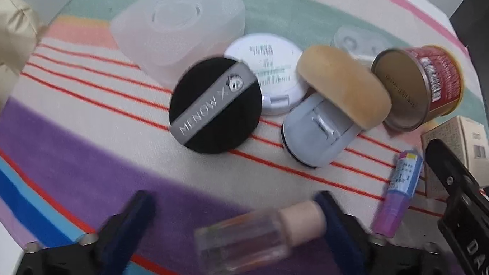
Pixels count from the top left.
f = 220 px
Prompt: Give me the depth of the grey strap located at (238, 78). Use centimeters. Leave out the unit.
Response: 10.7

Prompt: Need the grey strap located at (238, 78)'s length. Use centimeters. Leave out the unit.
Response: 5.4

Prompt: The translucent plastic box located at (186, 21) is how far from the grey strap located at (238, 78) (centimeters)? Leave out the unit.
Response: 6.2

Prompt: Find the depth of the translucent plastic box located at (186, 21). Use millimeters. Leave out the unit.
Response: 130

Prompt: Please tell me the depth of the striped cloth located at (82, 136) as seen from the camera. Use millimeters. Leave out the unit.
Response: 127

